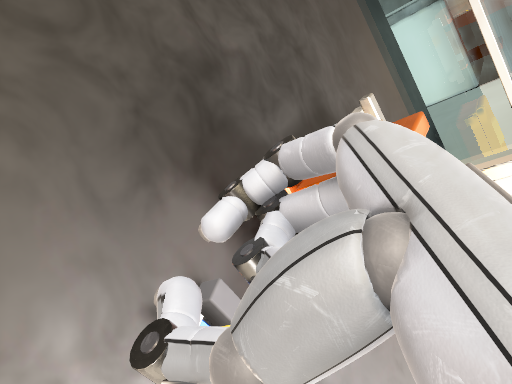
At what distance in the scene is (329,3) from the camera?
70.4cm

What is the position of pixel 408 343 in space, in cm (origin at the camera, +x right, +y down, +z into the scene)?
(2.3, 2.3, 7.0)

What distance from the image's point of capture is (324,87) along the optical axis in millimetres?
600

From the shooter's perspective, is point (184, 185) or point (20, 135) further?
point (184, 185)

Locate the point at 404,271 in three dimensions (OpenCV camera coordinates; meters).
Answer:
(0.024, 0.013, 0.074)

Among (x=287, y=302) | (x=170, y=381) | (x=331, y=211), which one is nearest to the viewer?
(x=287, y=302)

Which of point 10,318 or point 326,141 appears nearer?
point 326,141

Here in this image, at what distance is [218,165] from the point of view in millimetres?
387

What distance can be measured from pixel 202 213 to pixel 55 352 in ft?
0.48

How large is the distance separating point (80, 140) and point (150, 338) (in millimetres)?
205

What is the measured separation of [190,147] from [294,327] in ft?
0.97

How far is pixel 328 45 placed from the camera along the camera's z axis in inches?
25.67

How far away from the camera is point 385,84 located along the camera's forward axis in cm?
80.4

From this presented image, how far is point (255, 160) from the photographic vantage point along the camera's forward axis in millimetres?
431

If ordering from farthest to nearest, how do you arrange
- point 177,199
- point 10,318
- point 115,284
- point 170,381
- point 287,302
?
point 177,199 → point 115,284 → point 10,318 → point 170,381 → point 287,302

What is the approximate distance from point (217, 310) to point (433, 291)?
26.0cm

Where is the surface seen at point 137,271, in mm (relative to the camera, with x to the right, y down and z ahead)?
(-76, 51, 294)

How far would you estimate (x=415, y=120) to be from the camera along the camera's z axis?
368mm

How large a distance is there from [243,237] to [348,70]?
40.1 centimetres

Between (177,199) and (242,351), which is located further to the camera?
(177,199)

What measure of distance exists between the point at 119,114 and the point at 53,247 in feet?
0.35

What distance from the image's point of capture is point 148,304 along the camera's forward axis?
0.29 meters

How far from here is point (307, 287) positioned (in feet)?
0.27
